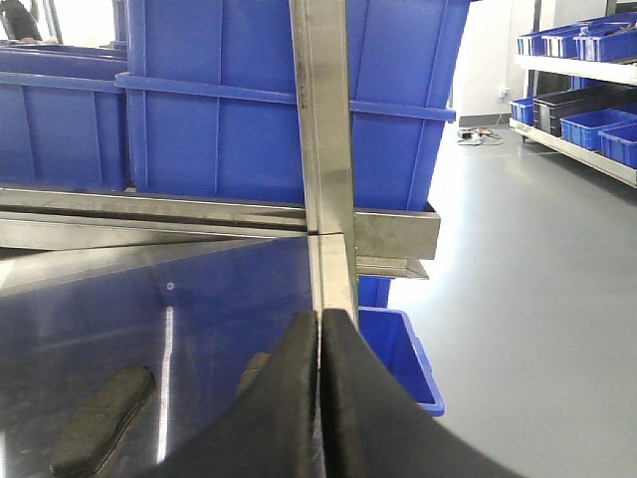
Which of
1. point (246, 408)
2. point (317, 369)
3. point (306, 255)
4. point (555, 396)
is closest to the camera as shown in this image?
point (246, 408)

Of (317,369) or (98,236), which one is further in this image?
(98,236)

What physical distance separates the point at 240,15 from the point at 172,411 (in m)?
0.507

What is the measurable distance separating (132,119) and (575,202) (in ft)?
10.476

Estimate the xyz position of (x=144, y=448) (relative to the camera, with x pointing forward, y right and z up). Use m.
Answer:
(0.329, -0.116, -0.150)

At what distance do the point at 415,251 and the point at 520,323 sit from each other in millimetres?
1475

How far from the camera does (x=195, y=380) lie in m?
0.392

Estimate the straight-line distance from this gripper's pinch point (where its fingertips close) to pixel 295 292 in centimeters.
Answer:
40.3

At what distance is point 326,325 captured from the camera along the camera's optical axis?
11.1 cm

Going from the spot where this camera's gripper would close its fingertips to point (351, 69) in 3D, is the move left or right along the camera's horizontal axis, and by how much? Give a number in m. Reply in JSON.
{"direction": "right", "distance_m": 0.043}

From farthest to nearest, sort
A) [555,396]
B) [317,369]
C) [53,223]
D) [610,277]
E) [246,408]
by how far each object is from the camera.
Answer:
1. [610,277]
2. [555,396]
3. [53,223]
4. [317,369]
5. [246,408]

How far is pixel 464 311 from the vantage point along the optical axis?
6.891 ft

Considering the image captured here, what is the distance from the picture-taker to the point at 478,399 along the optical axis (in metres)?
1.603

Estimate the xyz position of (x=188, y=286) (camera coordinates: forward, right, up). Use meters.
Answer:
(0.550, -0.146, -0.072)

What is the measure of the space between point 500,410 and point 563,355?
0.414 m

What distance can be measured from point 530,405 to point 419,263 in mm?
1064

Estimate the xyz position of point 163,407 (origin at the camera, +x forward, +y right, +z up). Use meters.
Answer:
(0.364, -0.115, -0.136)

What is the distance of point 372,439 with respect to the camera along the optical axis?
0.067 m

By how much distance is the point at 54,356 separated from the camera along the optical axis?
0.436 metres

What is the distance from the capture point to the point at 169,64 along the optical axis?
2.216ft

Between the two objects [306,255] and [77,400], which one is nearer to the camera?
[77,400]

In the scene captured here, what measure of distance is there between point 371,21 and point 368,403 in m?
0.656

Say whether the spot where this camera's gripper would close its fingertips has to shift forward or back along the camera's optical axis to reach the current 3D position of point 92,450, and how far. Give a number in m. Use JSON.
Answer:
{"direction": "forward", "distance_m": 0.194}

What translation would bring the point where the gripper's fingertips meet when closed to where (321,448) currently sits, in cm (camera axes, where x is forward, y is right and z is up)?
(17.2, 0.1, -10.3)

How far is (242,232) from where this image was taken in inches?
26.99

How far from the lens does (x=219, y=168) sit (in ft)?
2.398

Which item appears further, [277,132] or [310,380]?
[277,132]
